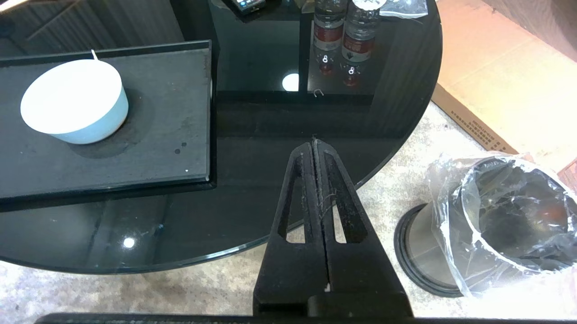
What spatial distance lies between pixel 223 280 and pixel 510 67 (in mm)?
1139

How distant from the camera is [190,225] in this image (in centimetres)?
33.9

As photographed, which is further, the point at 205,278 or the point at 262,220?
the point at 205,278

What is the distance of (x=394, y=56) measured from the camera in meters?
0.470

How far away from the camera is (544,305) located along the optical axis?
68.7 cm

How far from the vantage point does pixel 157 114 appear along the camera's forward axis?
40.8 cm

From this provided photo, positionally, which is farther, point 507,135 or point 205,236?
point 507,135

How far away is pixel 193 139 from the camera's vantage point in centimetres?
38.7

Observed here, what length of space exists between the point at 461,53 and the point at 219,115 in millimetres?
980

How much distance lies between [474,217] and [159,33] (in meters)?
0.631

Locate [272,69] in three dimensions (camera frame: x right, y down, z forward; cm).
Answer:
(-2.8, -14.8, 45.6)

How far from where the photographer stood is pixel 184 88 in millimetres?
429

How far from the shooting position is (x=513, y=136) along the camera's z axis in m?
0.854

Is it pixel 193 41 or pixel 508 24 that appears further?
pixel 508 24

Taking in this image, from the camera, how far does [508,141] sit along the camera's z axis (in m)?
0.846

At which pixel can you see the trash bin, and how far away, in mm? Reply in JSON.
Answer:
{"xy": [505, 225], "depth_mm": 588}

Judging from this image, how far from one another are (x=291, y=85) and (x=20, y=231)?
38.9 centimetres

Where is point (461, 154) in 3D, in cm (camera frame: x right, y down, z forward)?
(54.4, -2.8, 91.3)
